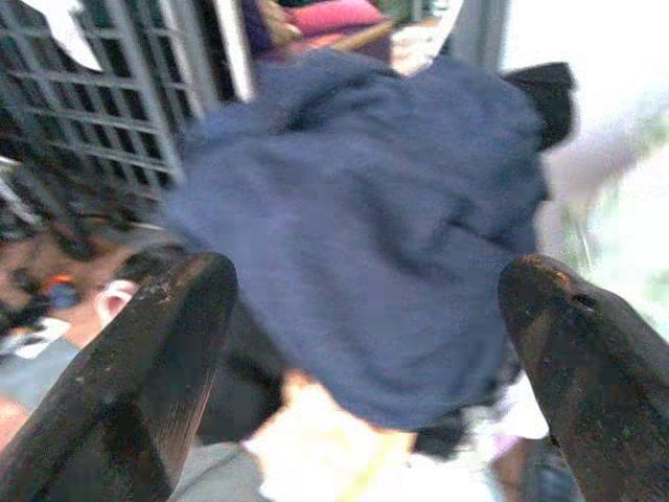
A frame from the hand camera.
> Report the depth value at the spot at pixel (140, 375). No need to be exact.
Roughly 2in.
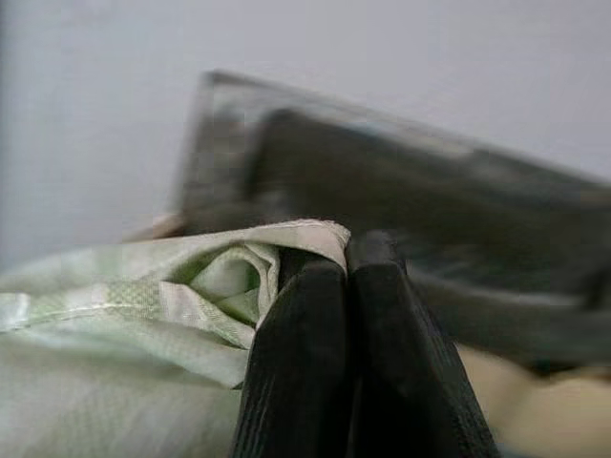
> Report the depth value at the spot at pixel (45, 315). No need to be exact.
Roughly 4in.
